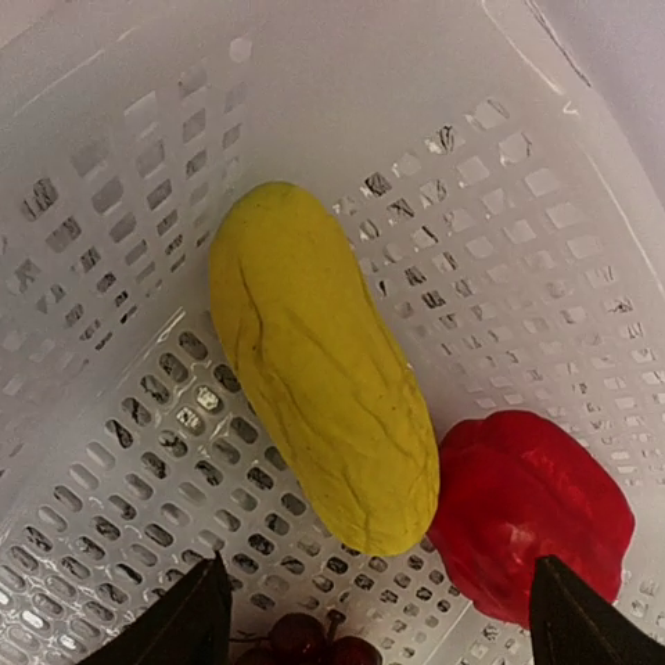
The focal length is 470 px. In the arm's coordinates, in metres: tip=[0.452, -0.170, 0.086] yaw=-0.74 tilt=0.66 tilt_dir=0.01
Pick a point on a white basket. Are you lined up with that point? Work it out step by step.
White basket: pixel (90, 155)
Going straight down, the gripper lands at: (275, 492)
Offset right in the picture: about -0.053 m
Offset up in the picture: about 0.082 m
Picture right, in the arm's axes = (cos(yaw), sin(yaw)) = (cos(-0.74), sin(-0.74)) = (0.738, -0.674)
Picture up, in the arm's axes = (-sin(yaw), cos(yaw)) = (0.674, 0.738)
Move = offset right * picture right + offset up * picture up = -0.053 * (0.738, -0.674) + 0.082 * (0.674, 0.738) = (0.016, 0.096) m
New position = tip + move = (0.452, -0.170) + (0.016, 0.096) = (0.468, -0.074) m
Distance to move = sqrt(0.016^2 + 0.096^2) = 0.097 m
Lined up (within 0.02 m)? 0.097 >= 0.02, so no
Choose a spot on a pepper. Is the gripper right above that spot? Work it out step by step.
Pepper: pixel (527, 495)
Going straight down, the gripper lands at: (275, 492)
Offset right in the picture: about 0.070 m
Offset up in the picture: about 0.000 m
Picture right, in the arm's axes = (cos(yaw), sin(yaw)) = (cos(-0.74), sin(-0.74)) = (0.738, -0.674)
Picture up, in the arm's axes = (-sin(yaw), cos(yaw)) = (0.674, 0.738)
Move = offset right * picture right + offset up * picture up = 0.070 * (0.738, -0.674) + 0.000 * (0.674, 0.738) = (0.052, -0.047) m
New position = tip + move = (0.452, -0.170) + (0.052, -0.047) = (0.504, -0.217) m
Distance to move = sqrt(0.052^2 + (-0.047)^2) = 0.070 m
Lined up (within 0.02 m)? 0.070 >= 0.02, so no
